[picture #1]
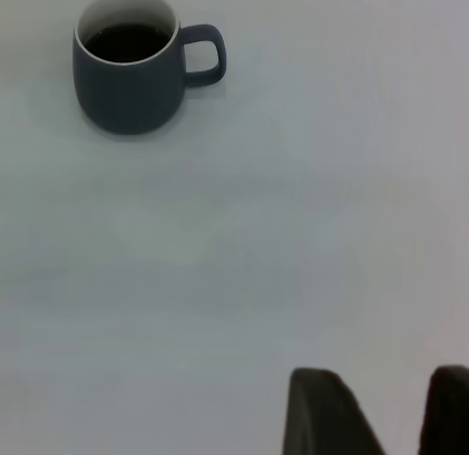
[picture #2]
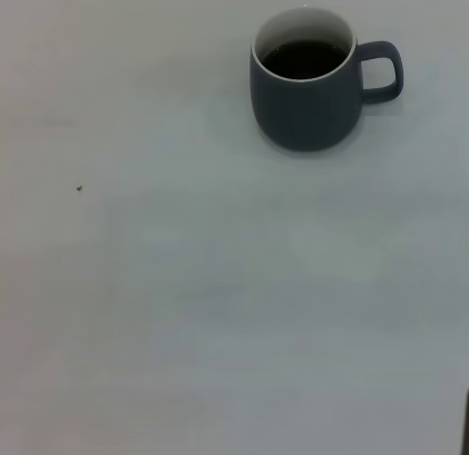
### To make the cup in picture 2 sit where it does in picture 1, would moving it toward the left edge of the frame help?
Yes.

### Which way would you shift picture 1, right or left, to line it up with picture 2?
Right.

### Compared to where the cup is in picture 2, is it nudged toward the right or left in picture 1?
Left.

